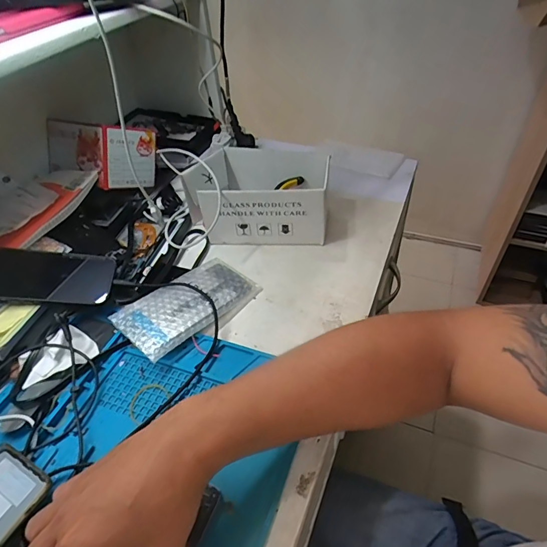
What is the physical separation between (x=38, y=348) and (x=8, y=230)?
7.15 inches

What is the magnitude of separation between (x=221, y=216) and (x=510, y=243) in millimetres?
903

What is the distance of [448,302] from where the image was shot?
1519 millimetres

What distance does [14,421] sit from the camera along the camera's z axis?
0.408m

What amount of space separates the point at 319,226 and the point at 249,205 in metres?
0.104

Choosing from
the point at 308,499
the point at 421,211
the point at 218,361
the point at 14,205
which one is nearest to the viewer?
the point at 308,499

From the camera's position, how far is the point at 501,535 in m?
0.468

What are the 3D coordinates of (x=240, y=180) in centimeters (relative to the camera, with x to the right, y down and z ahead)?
(-5.6, -15.6, 67.3)

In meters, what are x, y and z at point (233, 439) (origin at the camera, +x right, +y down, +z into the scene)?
(-0.029, 0.120, 0.290)

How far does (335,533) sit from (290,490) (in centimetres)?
19.8

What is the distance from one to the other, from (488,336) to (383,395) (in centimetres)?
9.1

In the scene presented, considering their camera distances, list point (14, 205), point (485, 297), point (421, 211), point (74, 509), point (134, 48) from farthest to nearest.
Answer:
1. point (421, 211)
2. point (485, 297)
3. point (134, 48)
4. point (14, 205)
5. point (74, 509)

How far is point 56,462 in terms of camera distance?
0.375 metres

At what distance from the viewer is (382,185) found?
0.726 meters

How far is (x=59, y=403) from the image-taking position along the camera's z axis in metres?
0.423

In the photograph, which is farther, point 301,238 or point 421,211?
point 421,211

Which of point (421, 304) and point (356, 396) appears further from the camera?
point (421, 304)

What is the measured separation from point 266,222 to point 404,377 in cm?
32.0

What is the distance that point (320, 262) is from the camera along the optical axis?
22.42 inches

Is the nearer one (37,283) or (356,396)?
(356,396)

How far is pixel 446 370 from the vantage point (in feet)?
1.048

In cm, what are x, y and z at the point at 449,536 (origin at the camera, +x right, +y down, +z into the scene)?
(20.0, 29.8, 45.5)

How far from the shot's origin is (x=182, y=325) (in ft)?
1.546
